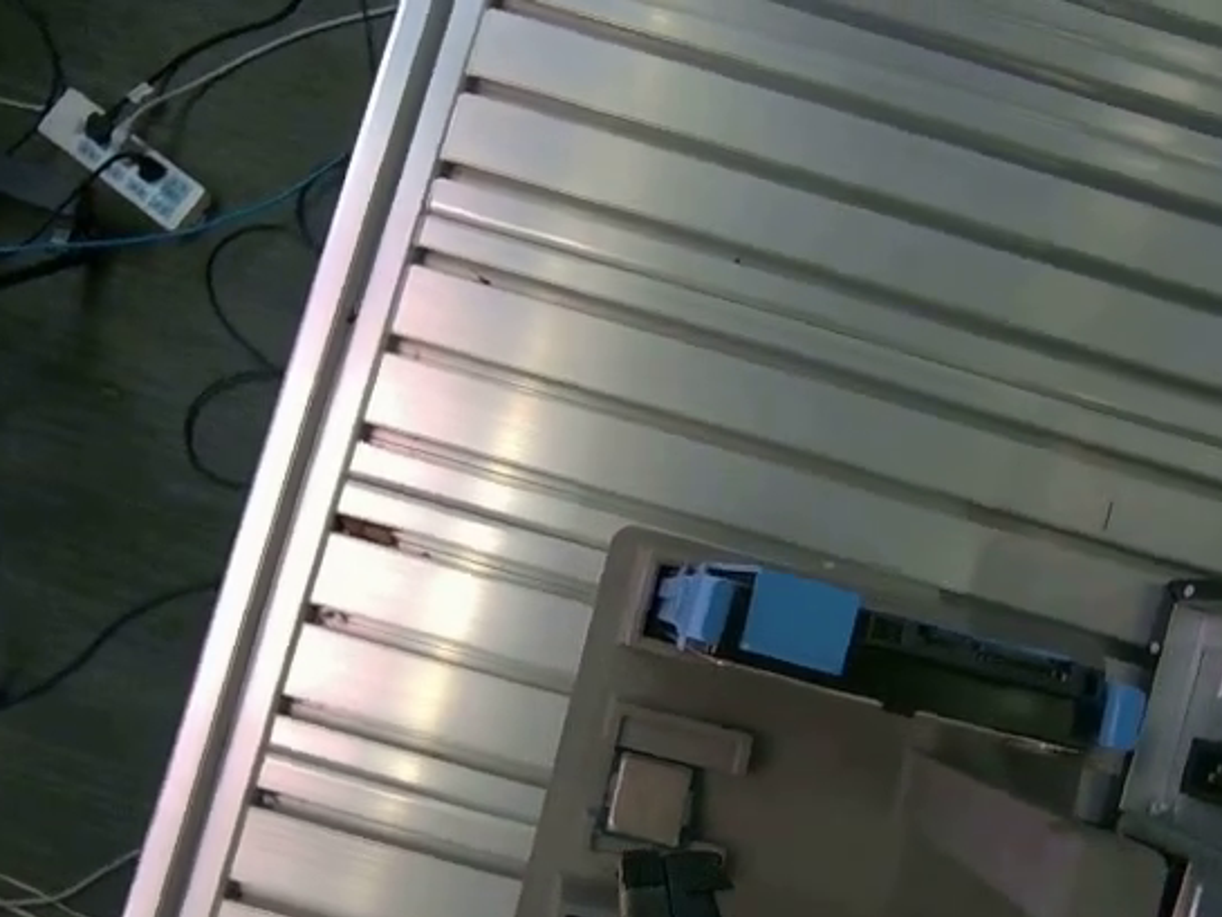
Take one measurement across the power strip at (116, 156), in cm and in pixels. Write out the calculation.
Actual span ≈ 25.0 cm
Endpoints: (53, 108), (199, 219)
Span in the image = √((199 - 53)² + (219 - 108)²) = 183 px
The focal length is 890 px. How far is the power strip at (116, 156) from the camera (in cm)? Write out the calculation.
Distance = focal length · actual span / span in the image = 890 · 25.0 / 183 = 121.6 cm
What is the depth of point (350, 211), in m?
0.383
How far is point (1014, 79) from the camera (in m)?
0.396
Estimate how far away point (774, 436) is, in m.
0.385
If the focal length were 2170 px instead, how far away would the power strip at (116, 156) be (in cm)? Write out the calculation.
Distance = focal length · actual span / span in the image = 2170 · 25.0 / 183 = 296.4 cm
